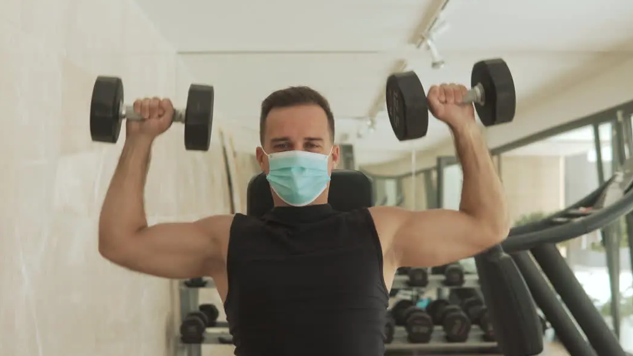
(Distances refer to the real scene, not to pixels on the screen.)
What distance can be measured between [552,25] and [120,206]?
296 cm

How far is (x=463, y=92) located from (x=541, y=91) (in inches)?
147

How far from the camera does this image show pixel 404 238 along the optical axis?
113 centimetres

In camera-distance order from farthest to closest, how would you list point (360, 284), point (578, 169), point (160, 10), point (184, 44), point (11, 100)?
point (578, 169), point (184, 44), point (160, 10), point (11, 100), point (360, 284)

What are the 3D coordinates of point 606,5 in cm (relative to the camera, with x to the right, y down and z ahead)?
(145, -87, 308)

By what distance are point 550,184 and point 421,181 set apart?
1.94 metres

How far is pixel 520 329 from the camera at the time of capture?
6.20ft

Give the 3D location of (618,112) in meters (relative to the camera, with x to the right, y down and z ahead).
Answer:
(1.99, -0.43, 4.05)

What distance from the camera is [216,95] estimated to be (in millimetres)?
4251

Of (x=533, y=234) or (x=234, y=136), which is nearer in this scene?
(x=533, y=234)

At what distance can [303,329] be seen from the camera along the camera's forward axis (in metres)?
1.01

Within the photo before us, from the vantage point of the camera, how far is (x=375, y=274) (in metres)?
1.06

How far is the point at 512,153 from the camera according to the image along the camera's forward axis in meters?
5.31

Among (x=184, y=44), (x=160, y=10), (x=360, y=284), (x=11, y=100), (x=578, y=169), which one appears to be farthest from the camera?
(x=578, y=169)

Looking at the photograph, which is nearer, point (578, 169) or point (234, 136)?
point (234, 136)

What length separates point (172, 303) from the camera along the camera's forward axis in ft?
11.9

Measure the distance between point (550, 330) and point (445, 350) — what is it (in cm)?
131

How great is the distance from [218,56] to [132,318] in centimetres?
173

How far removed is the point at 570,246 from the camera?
5435 mm

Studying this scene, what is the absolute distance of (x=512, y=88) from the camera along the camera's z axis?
119 centimetres

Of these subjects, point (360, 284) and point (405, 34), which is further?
point (405, 34)

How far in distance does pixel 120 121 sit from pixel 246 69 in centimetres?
275

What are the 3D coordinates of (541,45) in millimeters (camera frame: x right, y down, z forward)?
(1402, -829, 3845)
